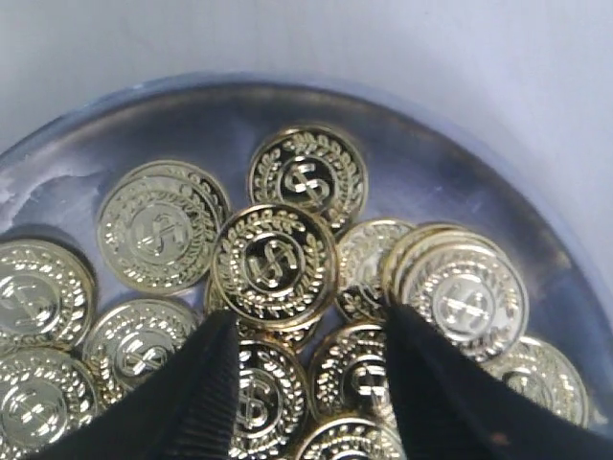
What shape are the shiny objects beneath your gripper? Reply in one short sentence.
They are round, flat discs.

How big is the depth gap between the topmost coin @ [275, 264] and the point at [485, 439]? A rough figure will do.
6 centimeters

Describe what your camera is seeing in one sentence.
Two dark gripper fingers reach over shiny gold coins with dollar-sign designs, piled on a silvery metallic tray or dish with a curved rim.

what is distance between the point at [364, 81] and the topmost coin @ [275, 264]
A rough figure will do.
6 centimeters

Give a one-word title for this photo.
Coins

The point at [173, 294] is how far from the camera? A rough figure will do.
13 centimeters

